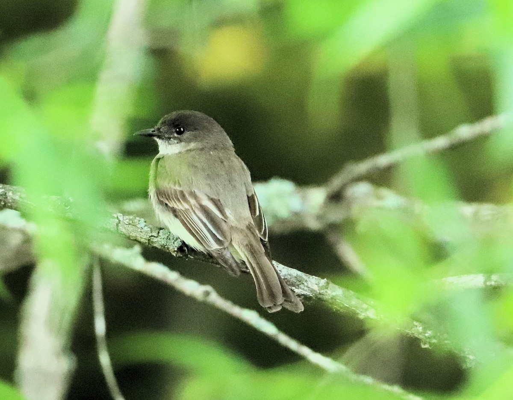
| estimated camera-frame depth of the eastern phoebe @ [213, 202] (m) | 0.529 |
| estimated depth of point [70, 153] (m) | 0.502 |
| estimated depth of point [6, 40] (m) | 0.603 |
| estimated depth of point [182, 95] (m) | 0.637 |
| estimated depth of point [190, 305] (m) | 0.616 |
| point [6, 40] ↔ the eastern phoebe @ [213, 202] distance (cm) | 19.6 |
